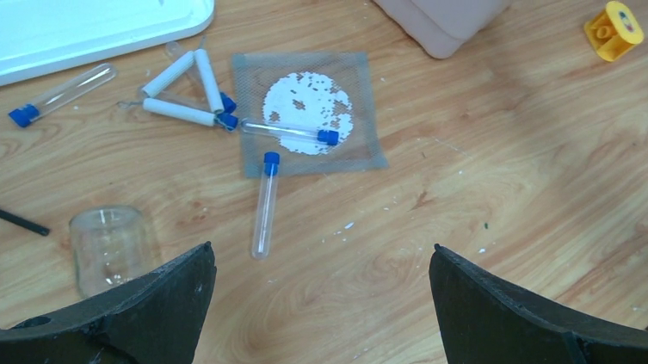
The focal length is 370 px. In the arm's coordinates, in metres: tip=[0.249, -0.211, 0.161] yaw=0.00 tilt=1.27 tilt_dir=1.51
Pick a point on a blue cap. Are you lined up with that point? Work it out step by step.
Blue cap: at (23, 114)
Spot straight below the gripper: (283, 301)
Offset right in the image: about -0.205 m
Offset up in the image: about 0.129 m
Image right, in the arm's axes = (cos(yaw), sin(yaw)) = (cos(0.00), sin(0.00)) = (1.000, 0.000)
Image up, in the arm's axes = (-sin(yaw), cos(yaw)) = (0.000, 1.000)
Move = offset right * image right + offset up * image up = -0.205 * (1.000, 0.000) + 0.129 * (0.000, 1.000) = (-0.205, 0.129) m
Goal = tip + move = (0.249, -0.211) + (-0.205, 0.129) = (0.044, -0.082) m
Length of the move = sqrt((-0.205)^2 + 0.129^2) = 0.242 m
Lined up (within 0.02 m)? 0.242 >= 0.02, so no
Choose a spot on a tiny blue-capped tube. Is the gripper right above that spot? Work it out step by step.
Tiny blue-capped tube: at (269, 176)
Spot straight below the gripper: (283, 301)
Offset right in the image: about -0.018 m
Offset up in the image: about 0.094 m
Image right, in the arm's axes = (cos(yaw), sin(yaw)) = (cos(0.00), sin(0.00)) = (1.000, 0.000)
Image up, in the arm's axes = (-sin(yaw), cos(yaw)) = (0.000, 1.000)
Move = offset right * image right + offset up * image up = -0.018 * (1.000, 0.000) + 0.094 * (0.000, 1.000) = (-0.018, 0.094) m
Goal = tip + move = (0.249, -0.211) + (-0.018, 0.094) = (0.231, -0.117) m
Length of the move = sqrt((-0.018)^2 + 0.094^2) = 0.096 m
Lined up (within 0.02 m)? 0.096 >= 0.02, so no
